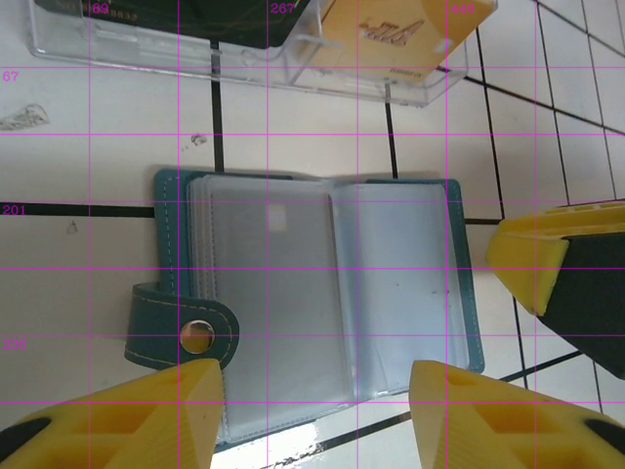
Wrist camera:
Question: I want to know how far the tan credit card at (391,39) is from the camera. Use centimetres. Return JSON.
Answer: {"result_cm": 18.5}

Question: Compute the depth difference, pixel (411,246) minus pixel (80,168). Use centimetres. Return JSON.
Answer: {"result_cm": 6.1}

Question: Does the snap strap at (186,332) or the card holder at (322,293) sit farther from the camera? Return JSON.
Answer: {"result": "card holder"}

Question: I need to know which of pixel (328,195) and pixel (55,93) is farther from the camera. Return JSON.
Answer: {"result": "pixel (328,195)"}

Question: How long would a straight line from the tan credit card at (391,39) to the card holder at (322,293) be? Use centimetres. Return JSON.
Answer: {"result_cm": 12.6}

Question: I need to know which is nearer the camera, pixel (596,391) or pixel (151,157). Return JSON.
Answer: {"result": "pixel (151,157)"}

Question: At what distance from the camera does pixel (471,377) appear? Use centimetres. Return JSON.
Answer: {"result_cm": 7.9}

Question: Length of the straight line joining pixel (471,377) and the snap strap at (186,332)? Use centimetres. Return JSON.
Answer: {"result_cm": 7.5}

